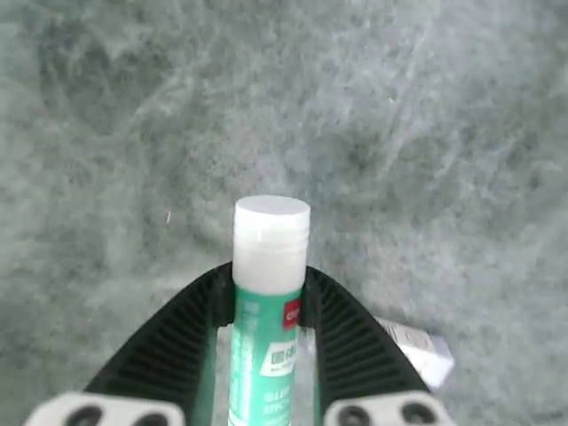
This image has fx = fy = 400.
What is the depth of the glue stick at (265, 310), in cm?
12.1
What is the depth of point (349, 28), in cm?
12.4
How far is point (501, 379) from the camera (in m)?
0.187
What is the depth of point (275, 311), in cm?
11.9
